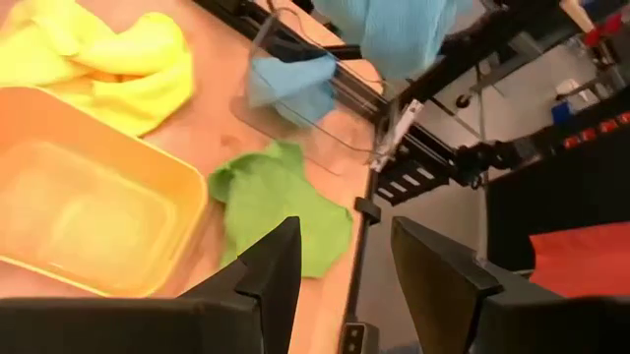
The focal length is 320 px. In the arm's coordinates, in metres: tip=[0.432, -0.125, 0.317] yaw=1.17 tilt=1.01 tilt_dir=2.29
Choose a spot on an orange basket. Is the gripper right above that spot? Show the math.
Orange basket: pixel (103, 200)
Spot straight below the gripper: (161, 320)
Offset right in the picture: about -0.088 m
Offset up in the picture: about 0.118 m
Picture right, in the arm's axes = (cos(yaw), sin(yaw)) = (cos(1.17), sin(1.17)) = (0.390, 0.921)
Picture up, in the arm's axes = (-sin(yaw), cos(yaw)) = (-0.921, 0.390)
Move = offset right * picture right + offset up * picture up = -0.088 * (0.390, 0.921) + 0.118 * (-0.921, 0.390) = (-0.143, -0.035) m
New position = tip + move = (0.432, -0.125) + (-0.143, -0.035) = (0.289, -0.160) m
Length of the move = sqrt((-0.143)^2 + (-0.035)^2) = 0.147 m
Lined up (within 0.02 m)? 0.147 >= 0.02, so no
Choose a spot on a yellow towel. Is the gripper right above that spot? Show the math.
Yellow towel: pixel (119, 74)
Spot straight below the gripper: (161, 320)
Offset right in the picture: about -0.116 m
Offset up in the picture: about 0.268 m
Picture right, in the arm's axes = (cos(yaw), sin(yaw)) = (cos(1.17), sin(1.17)) = (0.390, 0.921)
Picture up, in the arm's axes = (-sin(yaw), cos(yaw)) = (-0.921, 0.390)
Move = offset right * picture right + offset up * picture up = -0.116 * (0.390, 0.921) + 0.268 * (-0.921, 0.390) = (-0.292, -0.002) m
New position = tip + move = (0.432, -0.125) + (-0.292, -0.002) = (0.140, -0.127) m
Length of the move = sqrt((-0.292)^2 + (-0.002)^2) = 0.292 m
Lined up (within 0.02 m)? 0.292 >= 0.02, so no
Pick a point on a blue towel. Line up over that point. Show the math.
Blue towel: pixel (289, 87)
Spot straight below the gripper: (161, 320)
Offset right in the picture: about 0.085 m
Offset up in the picture: about 0.304 m
Picture right, in the arm's axes = (cos(yaw), sin(yaw)) = (cos(1.17), sin(1.17)) = (0.390, 0.921)
Picture up, in the arm's axes = (-sin(yaw), cos(yaw)) = (-0.921, 0.390)
Move = offset right * picture right + offset up * picture up = 0.085 * (0.390, 0.921) + 0.304 * (-0.921, 0.390) = (-0.247, 0.197) m
New position = tip + move = (0.432, -0.125) + (-0.247, 0.197) = (0.185, 0.072) m
Length of the move = sqrt((-0.247)^2 + 0.197^2) = 0.316 m
Lined up to begin with (within 0.02 m)? 0.316 >= 0.02, so no
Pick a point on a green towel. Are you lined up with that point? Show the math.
Green towel: pixel (261, 186)
Spot straight below the gripper: (161, 320)
Offset right in the picture: about 0.084 m
Offset up in the picture: about 0.173 m
Picture right, in the arm's axes = (cos(yaw), sin(yaw)) = (cos(1.17), sin(1.17)) = (0.390, 0.921)
Picture up, in the arm's axes = (-sin(yaw), cos(yaw)) = (-0.921, 0.390)
Move = offset right * picture right + offset up * picture up = 0.084 * (0.390, 0.921) + 0.173 * (-0.921, 0.390) = (-0.127, 0.145) m
New position = tip + move = (0.432, -0.125) + (-0.127, 0.145) = (0.305, 0.020) m
Length of the move = sqrt((-0.127)^2 + 0.145^2) = 0.193 m
Lined up (within 0.02 m)? 0.193 >= 0.02, so no
